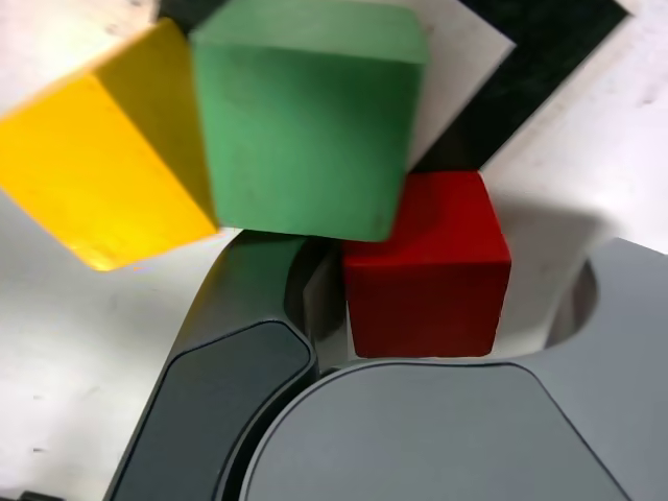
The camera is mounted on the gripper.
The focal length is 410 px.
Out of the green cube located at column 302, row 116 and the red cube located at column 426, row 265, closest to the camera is the green cube.
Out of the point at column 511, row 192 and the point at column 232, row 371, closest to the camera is the point at column 232, row 371.
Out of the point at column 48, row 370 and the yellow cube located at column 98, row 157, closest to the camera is the yellow cube located at column 98, row 157.
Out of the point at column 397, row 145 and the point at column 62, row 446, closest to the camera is the point at column 397, row 145.
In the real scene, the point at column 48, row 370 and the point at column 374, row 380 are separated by 22.4 centimetres, point to point.
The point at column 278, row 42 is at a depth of 6.7 centimetres.
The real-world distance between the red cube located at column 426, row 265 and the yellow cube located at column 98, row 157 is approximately 7.2 centimetres.
